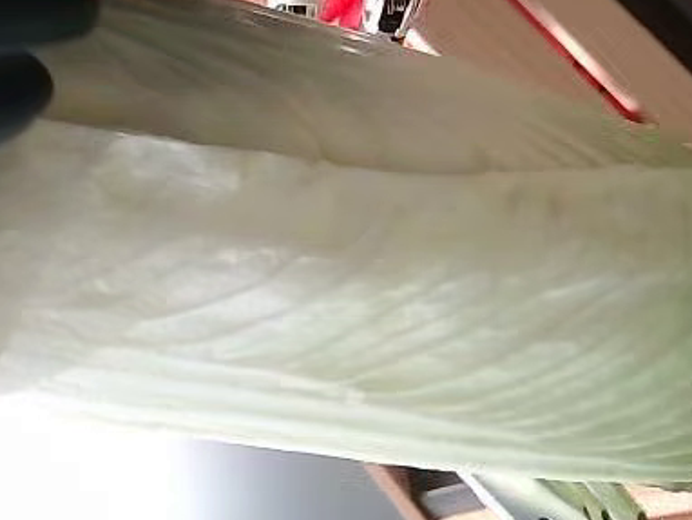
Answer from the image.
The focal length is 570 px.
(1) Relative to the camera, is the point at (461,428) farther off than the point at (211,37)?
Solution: Yes.
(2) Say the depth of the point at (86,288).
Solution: 0.087 m.
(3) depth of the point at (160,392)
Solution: 0.100 m.
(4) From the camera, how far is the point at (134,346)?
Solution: 0.094 m.
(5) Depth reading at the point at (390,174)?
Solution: 0.103 m.
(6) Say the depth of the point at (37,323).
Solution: 0.089 m.
